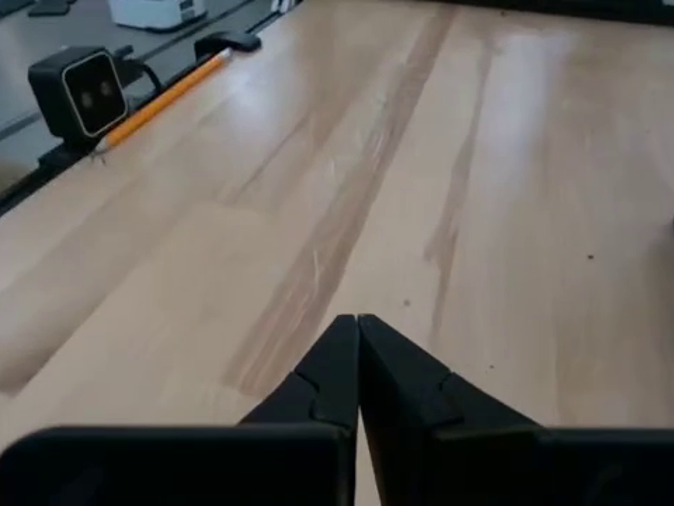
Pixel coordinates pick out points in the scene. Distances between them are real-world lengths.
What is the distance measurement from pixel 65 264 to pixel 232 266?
0.08 meters

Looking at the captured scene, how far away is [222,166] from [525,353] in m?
0.20

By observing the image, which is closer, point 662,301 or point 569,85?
point 662,301

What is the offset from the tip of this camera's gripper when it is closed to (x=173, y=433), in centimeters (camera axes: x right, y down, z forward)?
(-1.7, -0.4, -7.3)

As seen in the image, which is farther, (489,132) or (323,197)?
(489,132)

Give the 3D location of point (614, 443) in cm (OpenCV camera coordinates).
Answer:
(2.1, 1.4, 3.5)

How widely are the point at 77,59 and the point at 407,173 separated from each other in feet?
0.68

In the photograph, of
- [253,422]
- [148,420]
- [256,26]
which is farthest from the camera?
[256,26]

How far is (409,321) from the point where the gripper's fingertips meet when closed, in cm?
9.1

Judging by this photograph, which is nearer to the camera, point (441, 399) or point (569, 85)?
point (441, 399)

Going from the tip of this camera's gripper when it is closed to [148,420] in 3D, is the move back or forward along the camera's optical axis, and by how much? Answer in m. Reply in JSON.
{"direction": "forward", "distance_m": 0.047}

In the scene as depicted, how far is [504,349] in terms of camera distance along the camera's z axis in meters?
0.19

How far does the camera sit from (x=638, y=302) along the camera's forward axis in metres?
0.21

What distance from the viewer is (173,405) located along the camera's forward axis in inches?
6.34

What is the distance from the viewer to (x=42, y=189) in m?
0.25

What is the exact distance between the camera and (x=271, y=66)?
0.40 metres

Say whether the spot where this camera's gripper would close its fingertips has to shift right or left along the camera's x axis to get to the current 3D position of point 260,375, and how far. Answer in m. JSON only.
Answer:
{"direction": "left", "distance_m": 0.033}

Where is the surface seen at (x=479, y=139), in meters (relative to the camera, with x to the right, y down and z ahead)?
(0.096, -0.077, 0.315)

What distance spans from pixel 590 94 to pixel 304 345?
1.092ft

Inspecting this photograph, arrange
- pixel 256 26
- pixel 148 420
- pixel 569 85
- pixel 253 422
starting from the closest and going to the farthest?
pixel 253 422, pixel 148 420, pixel 569 85, pixel 256 26

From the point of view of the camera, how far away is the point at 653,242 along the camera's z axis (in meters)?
0.24

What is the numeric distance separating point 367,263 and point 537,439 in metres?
0.18

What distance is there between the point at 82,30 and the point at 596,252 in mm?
3376

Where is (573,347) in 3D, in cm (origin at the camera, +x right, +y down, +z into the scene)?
(9.6, 3.9, 19.1)

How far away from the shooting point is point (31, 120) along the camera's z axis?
6.311ft

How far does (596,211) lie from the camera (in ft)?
0.85

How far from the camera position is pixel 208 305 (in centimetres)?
19.6
